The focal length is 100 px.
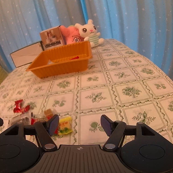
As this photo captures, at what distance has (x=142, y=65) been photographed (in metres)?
0.362

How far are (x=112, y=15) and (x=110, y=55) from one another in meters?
0.484

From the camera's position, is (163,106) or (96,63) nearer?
(163,106)

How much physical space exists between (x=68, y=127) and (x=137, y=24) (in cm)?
90.3

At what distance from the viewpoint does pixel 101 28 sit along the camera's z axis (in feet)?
2.371

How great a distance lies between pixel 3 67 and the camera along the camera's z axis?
117.2 cm

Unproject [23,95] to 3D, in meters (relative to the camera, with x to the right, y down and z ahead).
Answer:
(-0.244, 0.032, 0.345)

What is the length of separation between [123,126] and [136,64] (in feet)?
1.173

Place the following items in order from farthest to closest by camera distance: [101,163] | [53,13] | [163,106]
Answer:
[53,13] > [163,106] > [101,163]

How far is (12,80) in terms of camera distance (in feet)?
1.567

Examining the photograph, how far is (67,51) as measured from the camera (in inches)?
20.17

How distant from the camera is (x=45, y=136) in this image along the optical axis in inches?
2.48

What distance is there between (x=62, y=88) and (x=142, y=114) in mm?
247

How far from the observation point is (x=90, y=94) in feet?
0.930

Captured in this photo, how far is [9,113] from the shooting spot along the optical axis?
0.274 meters

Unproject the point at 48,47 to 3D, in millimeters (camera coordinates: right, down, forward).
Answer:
(-244, -264, 614)

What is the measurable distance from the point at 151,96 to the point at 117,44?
0.462 m

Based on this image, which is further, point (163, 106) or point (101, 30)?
point (101, 30)

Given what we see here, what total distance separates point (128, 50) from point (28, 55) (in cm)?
63.1

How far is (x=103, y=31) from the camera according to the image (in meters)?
0.737

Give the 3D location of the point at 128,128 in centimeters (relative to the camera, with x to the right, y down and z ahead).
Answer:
(3.7, 3.6, 7.9)

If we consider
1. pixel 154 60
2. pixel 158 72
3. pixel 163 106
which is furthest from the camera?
pixel 154 60

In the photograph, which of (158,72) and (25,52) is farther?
(25,52)
